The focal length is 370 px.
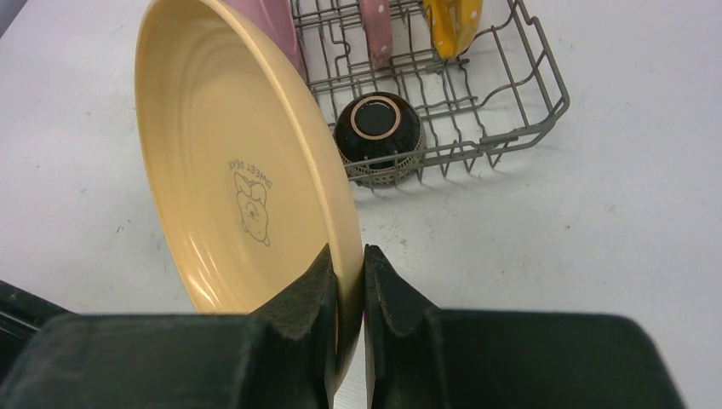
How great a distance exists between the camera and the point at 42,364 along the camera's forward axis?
30 millimetres

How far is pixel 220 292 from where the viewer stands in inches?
9.34

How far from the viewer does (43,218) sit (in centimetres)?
48.2

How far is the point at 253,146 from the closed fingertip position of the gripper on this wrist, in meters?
0.073

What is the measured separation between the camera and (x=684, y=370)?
0.357 metres

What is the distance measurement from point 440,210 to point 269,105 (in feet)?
1.008

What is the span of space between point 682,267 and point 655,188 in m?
0.089

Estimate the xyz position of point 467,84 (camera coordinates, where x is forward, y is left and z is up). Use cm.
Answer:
(47.0, -14.0, 15.2)

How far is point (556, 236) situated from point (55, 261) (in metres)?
0.606

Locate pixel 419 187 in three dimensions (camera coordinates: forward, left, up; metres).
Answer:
(0.442, -0.073, 0.020)

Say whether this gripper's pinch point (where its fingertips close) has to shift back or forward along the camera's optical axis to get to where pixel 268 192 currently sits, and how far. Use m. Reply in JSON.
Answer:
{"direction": "forward", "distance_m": 0.030}

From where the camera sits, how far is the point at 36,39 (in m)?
0.580

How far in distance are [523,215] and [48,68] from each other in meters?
0.713

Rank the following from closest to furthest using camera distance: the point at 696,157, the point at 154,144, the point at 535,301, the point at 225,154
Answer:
the point at 225,154 → the point at 154,144 → the point at 535,301 → the point at 696,157

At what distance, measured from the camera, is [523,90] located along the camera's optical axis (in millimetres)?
466

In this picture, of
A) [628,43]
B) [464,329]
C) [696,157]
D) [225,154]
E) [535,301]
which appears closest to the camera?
[464,329]

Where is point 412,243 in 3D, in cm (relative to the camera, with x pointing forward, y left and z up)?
(42.3, -6.2, -4.5)

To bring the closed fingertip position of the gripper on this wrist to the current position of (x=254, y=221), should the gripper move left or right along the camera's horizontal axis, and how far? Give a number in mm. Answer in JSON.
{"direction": "left", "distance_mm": 53}

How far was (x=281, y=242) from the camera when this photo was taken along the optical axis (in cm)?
18.4

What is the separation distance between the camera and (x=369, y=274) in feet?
0.349

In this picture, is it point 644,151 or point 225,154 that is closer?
point 225,154

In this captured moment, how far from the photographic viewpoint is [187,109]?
0.682ft

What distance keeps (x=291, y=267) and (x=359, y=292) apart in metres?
0.071

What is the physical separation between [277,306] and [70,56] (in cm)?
68.9

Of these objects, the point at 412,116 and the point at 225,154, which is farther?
the point at 412,116

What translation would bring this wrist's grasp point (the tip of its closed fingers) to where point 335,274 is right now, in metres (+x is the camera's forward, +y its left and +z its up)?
(-0.040, 0.004, -0.003)

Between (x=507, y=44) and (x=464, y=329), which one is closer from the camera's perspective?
(x=464, y=329)
